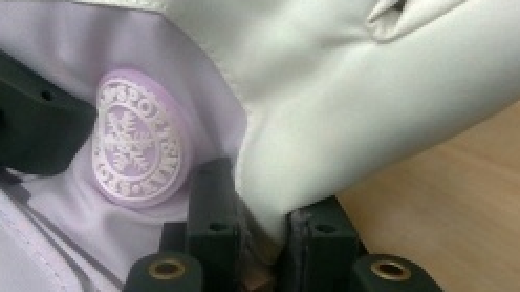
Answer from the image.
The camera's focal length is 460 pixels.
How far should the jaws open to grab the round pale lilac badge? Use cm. 2.0
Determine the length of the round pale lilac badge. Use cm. 2.9
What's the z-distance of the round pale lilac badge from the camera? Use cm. 9.8
